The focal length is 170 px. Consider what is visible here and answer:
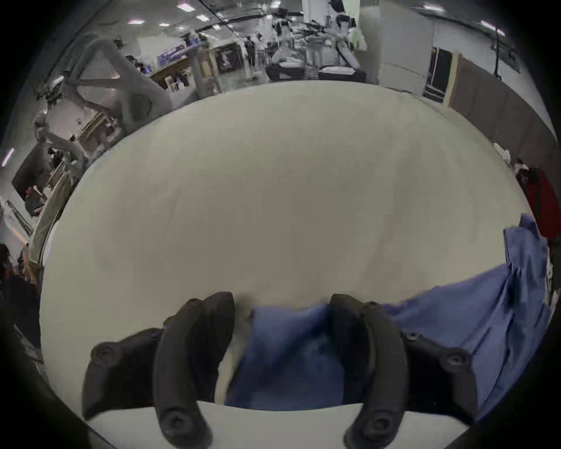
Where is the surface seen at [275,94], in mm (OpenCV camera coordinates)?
(-14, -326, 333)

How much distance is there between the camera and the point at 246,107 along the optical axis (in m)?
0.295

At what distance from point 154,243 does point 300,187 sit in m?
0.159

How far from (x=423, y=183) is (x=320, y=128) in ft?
0.515

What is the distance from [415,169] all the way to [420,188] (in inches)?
1.29

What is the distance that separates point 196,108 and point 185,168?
0.345 meters

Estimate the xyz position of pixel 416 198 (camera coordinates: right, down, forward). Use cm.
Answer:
(14.3, -2.8, 13.6)

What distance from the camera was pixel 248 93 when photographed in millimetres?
372

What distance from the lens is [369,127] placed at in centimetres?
21.1

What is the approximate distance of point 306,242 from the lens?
5.03 inches

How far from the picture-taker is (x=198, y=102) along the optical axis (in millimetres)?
418

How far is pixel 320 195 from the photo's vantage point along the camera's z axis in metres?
0.148

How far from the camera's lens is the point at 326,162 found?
0.551 feet

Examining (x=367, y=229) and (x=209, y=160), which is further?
(x=209, y=160)

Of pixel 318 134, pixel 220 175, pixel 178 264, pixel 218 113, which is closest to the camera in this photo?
pixel 178 264

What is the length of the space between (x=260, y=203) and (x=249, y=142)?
0.353ft

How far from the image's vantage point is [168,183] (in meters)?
0.181

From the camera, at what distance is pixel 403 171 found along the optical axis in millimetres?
154

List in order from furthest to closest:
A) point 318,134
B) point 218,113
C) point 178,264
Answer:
point 218,113 > point 318,134 > point 178,264

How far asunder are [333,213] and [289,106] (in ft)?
0.848

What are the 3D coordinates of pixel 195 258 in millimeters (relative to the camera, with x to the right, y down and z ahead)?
(-73, 29, 128)

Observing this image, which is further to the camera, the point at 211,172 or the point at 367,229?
the point at 211,172

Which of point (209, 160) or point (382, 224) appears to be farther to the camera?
point (209, 160)
